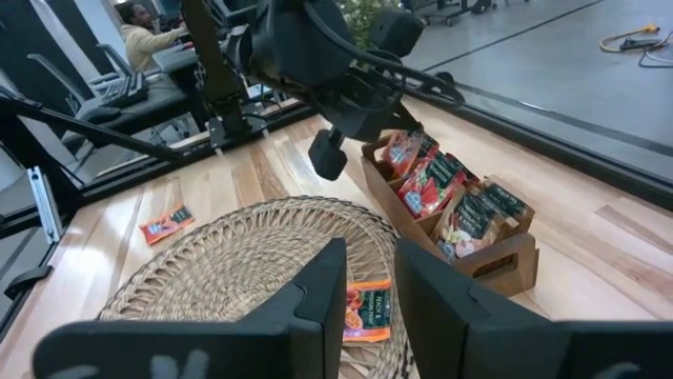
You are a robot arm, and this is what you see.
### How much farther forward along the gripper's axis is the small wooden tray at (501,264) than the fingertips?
14.6 centimeters more.

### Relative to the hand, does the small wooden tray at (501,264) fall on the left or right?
I'd say right.

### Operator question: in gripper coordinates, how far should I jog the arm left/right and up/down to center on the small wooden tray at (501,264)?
It's 12.4 centimeters right and 10.0 centimeters down.

